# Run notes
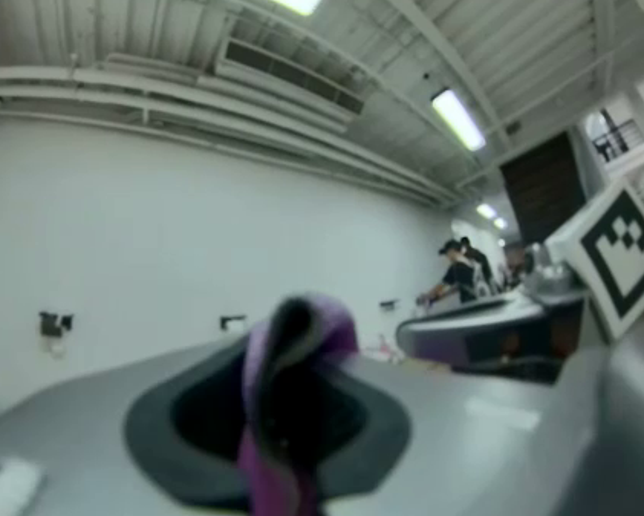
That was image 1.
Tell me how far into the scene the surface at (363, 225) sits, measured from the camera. 8.8 ft
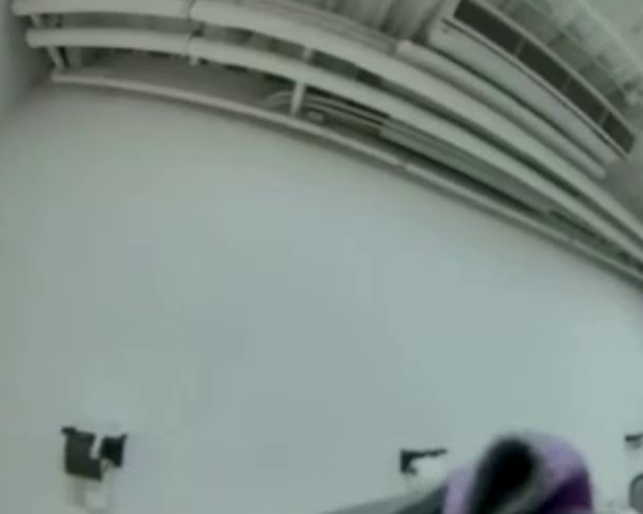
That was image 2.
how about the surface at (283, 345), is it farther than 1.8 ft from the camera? Yes
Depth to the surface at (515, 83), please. 4.0 ft
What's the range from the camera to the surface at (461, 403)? 3.6 ft
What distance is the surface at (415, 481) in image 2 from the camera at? 2.8 ft
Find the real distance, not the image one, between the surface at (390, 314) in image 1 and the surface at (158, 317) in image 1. 7.5 ft
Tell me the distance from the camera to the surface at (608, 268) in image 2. 6.1 ft
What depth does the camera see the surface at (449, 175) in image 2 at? 5.4 ft
